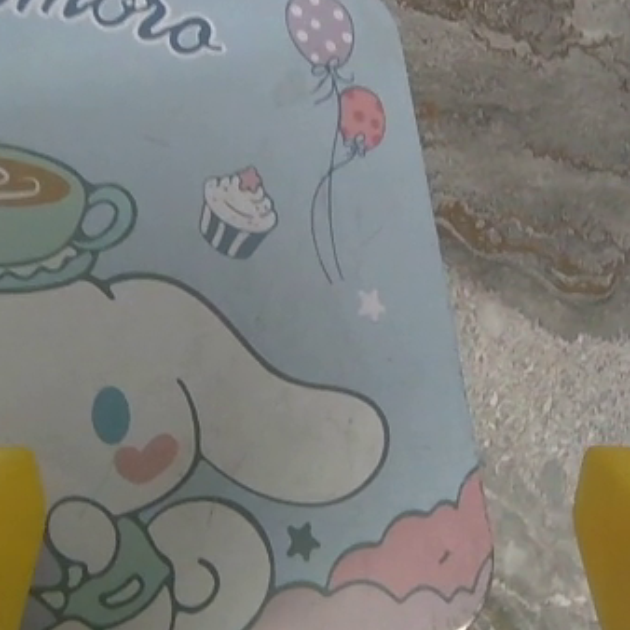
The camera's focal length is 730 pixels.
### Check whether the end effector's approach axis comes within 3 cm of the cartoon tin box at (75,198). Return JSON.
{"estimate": false}

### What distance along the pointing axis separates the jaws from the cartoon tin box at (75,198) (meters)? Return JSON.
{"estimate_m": 0.035}

